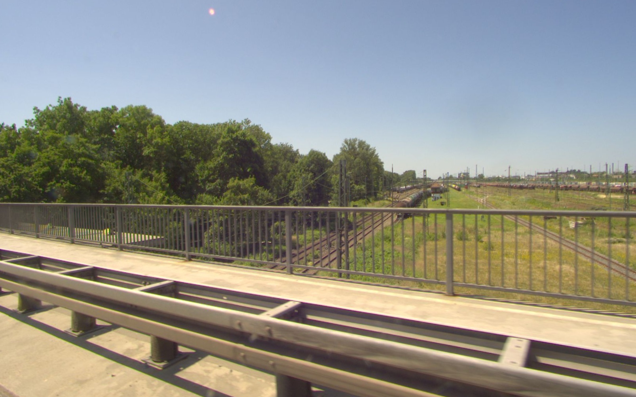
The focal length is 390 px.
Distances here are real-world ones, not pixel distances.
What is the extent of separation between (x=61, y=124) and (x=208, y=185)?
24.0 metres

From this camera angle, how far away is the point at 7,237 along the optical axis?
37.1 ft

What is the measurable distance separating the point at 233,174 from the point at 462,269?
140 feet

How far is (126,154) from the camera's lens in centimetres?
6567

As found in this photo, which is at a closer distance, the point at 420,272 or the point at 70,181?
the point at 420,272

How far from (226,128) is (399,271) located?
4949 centimetres

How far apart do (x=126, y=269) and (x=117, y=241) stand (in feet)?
12.0

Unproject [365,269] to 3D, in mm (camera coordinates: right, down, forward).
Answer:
(4875, 7098, 40417)

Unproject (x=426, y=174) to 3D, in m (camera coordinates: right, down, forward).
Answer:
(17.93, -3.77, 64.83)

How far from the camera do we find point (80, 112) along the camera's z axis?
62.0 m

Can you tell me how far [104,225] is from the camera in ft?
29.2

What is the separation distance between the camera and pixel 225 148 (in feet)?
230

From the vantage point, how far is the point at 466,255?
50789 millimetres

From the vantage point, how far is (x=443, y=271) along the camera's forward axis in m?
42.0

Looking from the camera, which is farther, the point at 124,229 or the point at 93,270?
the point at 124,229

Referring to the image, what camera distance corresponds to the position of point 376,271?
126 feet

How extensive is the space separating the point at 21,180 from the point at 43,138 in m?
10.8

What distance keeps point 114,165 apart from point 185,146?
19393 mm

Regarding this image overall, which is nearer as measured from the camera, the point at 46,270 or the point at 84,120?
the point at 46,270

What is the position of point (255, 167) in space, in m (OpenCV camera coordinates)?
(-11.78, -5.71, 73.28)

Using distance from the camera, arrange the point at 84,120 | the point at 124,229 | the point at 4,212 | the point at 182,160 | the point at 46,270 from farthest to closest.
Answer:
1. the point at 182,160
2. the point at 84,120
3. the point at 4,212
4. the point at 124,229
5. the point at 46,270

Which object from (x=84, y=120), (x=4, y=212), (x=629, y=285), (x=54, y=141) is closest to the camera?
(x=4, y=212)

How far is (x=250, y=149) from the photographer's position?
7496 centimetres
